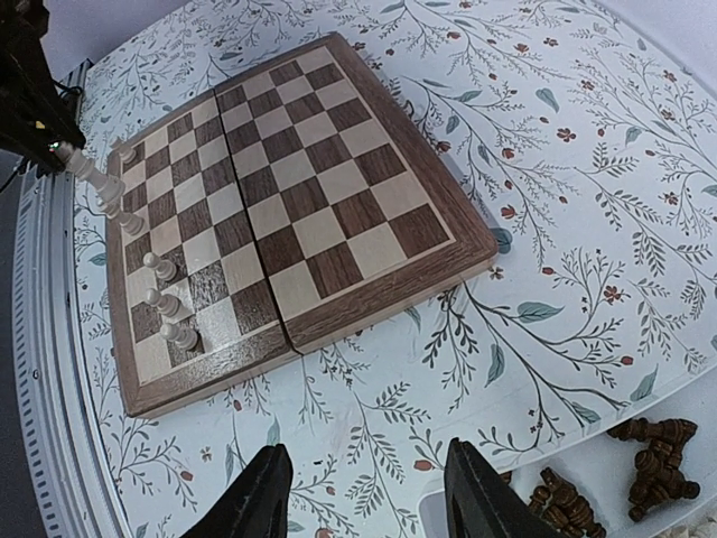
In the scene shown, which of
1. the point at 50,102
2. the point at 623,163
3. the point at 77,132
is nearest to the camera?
the point at 50,102

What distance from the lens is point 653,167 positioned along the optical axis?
0.25 meters

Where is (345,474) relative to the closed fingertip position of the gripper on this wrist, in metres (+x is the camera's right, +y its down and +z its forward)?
(-0.011, 0.078, 0.122)

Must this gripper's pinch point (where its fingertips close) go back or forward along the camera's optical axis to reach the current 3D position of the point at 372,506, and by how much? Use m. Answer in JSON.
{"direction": "forward", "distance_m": 0.111}

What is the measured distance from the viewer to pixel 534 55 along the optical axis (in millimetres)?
323

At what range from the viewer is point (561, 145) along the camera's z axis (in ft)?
0.91

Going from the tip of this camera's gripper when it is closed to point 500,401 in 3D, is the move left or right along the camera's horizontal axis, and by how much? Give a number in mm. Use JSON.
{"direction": "right", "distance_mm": 85}

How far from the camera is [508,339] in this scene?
0.754 feet

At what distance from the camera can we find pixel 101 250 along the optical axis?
326 millimetres

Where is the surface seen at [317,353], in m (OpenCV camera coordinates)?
(-0.028, 0.058, 0.249)

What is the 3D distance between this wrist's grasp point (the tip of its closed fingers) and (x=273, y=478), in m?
0.03

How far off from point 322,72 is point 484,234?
21.6cm

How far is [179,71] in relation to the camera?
16.70 inches

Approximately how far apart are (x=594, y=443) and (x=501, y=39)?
15.02 inches

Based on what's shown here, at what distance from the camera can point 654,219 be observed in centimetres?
23.8

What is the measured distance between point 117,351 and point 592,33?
57.2 centimetres

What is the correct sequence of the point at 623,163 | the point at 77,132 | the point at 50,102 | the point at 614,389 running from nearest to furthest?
the point at 50,102, the point at 77,132, the point at 614,389, the point at 623,163

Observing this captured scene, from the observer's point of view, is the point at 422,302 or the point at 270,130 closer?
the point at 422,302

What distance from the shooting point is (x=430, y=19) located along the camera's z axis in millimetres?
370

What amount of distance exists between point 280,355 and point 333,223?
0.307ft

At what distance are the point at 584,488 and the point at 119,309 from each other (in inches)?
14.07

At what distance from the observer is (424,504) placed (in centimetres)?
19.9

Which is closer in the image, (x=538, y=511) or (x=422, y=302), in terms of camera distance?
(x=538, y=511)

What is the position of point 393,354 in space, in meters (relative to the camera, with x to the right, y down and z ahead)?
(0.021, 0.057, 0.240)

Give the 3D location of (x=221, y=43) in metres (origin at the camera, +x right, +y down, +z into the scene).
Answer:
(-0.187, -0.300, 0.431)

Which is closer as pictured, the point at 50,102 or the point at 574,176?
the point at 50,102

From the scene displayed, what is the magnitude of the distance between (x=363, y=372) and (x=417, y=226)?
3.93 inches
